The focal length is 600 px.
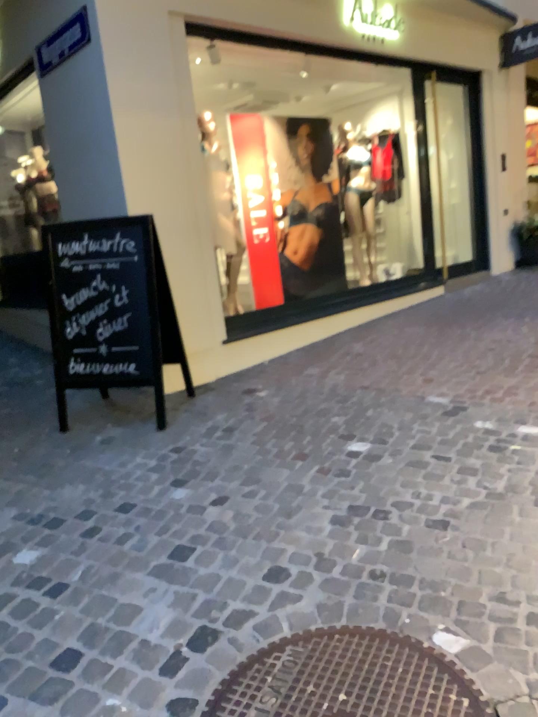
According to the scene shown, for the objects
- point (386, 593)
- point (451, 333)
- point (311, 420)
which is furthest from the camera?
point (451, 333)

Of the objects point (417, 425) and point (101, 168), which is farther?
point (101, 168)

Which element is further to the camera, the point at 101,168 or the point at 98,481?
the point at 101,168

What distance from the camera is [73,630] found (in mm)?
1905

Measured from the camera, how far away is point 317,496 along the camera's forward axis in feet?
8.35

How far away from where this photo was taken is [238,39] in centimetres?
440

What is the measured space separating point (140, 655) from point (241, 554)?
0.53m

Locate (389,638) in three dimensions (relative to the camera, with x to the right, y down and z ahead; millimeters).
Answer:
(348, 823, 1715)

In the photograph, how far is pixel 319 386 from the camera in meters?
3.96

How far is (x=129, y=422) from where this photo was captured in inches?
144

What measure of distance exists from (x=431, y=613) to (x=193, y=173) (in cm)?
330

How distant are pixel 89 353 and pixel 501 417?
7.70ft

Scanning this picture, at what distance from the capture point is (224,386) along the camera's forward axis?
4.23 meters

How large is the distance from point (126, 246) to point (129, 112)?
1034mm

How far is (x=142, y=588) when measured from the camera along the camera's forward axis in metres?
2.07

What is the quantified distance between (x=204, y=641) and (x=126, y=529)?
2.49 ft

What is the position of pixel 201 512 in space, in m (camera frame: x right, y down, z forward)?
(-0.28, 0.68, 2.50)

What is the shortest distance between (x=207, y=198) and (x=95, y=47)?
1.20m

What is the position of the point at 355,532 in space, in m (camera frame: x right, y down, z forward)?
(0.33, 0.68, 2.25)

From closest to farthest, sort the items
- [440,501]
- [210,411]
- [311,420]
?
1. [440,501]
2. [311,420]
3. [210,411]

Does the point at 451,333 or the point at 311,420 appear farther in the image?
the point at 451,333

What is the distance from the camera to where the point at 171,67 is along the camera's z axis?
13.2ft

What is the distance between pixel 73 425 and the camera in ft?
12.1
